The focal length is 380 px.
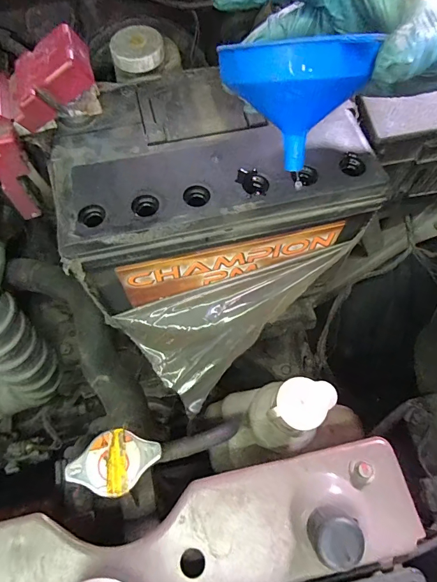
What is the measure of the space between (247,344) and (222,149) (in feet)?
0.577

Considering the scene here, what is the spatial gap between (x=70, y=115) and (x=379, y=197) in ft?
0.844

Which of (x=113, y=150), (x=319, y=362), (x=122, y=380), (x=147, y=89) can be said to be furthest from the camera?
(x=319, y=362)

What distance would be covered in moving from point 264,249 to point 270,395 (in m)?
0.132

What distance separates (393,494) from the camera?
0.265m

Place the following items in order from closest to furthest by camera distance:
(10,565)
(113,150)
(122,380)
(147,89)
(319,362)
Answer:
(10,565) < (113,150) < (147,89) < (122,380) < (319,362)

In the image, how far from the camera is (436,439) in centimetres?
35.9

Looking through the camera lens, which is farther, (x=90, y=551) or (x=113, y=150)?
(x=113, y=150)

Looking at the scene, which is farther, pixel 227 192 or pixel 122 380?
pixel 122 380

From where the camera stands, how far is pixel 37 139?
0.303 metres

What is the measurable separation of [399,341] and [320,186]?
42.1 cm

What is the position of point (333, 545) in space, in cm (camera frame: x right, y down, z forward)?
(6.8, 15.1, 23.4)

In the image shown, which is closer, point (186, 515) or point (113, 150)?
point (186, 515)

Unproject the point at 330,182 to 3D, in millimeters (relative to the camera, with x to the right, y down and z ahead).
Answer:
(86, -85, 293)

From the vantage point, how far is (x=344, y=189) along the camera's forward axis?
29.0 centimetres

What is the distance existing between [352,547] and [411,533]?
2.06 inches

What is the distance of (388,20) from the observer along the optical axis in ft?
0.705

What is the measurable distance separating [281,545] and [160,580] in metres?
0.080

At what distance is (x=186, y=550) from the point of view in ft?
0.832

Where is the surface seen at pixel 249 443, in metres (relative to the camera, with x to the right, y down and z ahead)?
(0.029, 0.142, 0.362)

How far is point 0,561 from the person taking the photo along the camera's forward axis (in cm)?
24.8

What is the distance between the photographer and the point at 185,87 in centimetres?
33.3

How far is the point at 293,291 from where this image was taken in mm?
365
